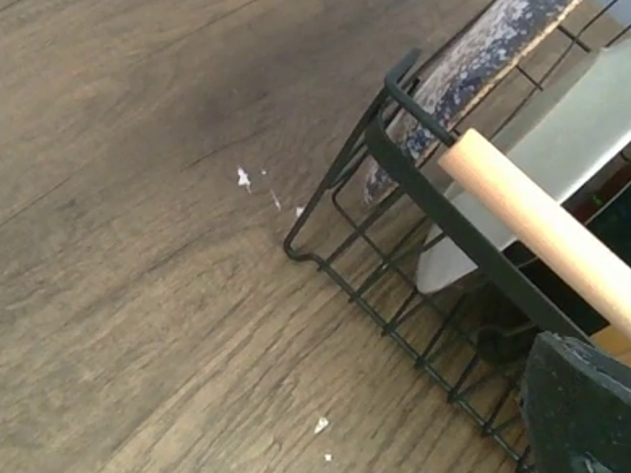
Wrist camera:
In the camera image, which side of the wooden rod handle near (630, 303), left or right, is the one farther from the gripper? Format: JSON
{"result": "right"}
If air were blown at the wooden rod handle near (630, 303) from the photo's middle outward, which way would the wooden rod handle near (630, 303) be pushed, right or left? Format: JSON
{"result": "right"}
